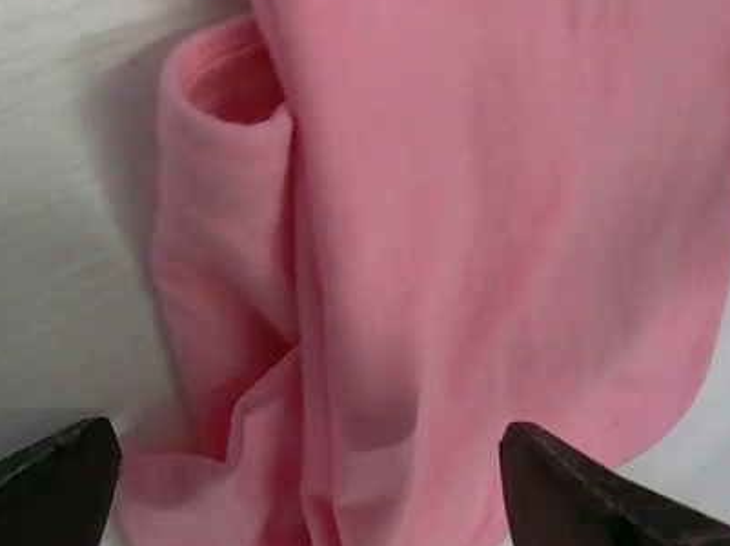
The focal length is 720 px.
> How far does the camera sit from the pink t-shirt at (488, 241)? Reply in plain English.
17.3 cm.
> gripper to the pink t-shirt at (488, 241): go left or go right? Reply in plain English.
The answer is right.
